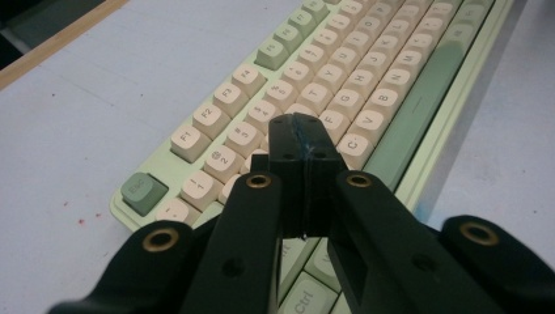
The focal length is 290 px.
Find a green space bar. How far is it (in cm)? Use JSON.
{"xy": [398, 145], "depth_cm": 14.6}
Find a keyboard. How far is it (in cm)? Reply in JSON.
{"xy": [368, 64], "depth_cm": 17.9}
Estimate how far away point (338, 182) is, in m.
0.075
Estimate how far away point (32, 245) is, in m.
0.186
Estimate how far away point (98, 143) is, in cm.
23.1
